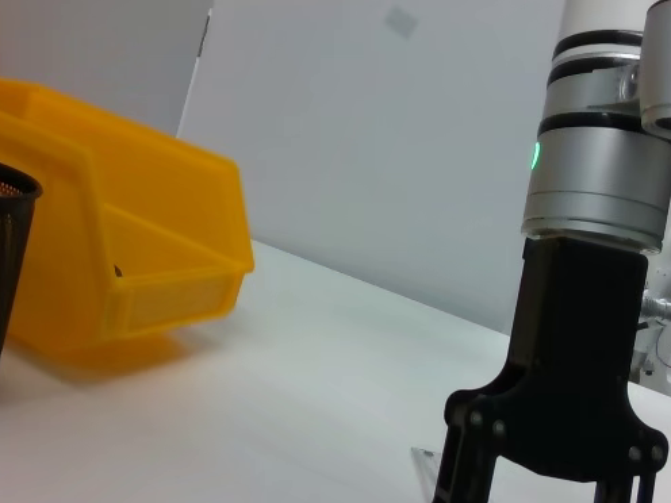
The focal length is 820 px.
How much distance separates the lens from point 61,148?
1.356 feet

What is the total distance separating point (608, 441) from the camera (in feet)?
1.025

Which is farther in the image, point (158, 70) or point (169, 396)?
point (158, 70)

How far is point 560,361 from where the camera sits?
0.312 m

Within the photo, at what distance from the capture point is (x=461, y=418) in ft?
1.014

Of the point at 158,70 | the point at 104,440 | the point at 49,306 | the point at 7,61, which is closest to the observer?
the point at 104,440

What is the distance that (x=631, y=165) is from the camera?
1.050 feet

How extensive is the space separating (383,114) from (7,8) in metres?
0.383

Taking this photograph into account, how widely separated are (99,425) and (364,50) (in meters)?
0.543

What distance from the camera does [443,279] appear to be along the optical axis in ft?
2.802

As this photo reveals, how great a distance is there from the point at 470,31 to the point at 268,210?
0.273 m

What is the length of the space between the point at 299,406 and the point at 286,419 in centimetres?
2.5

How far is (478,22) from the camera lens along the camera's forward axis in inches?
31.83

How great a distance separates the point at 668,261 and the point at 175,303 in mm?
2004

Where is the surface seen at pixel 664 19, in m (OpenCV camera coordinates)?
(0.117, -0.082, 0.301)

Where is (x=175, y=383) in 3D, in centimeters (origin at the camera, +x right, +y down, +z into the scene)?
(-9.2, 7.6, 46.9)

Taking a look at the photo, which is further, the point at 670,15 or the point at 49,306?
the point at 49,306

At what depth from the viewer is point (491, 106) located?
81.8cm

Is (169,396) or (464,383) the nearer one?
(169,396)

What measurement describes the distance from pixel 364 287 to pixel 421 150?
0.492ft

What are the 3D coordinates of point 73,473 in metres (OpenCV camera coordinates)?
(-0.112, 0.095, 0.349)

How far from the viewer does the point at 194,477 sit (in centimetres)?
37.6

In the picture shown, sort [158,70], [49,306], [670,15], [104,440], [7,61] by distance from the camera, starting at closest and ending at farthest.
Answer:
[670,15], [104,440], [49,306], [7,61], [158,70]
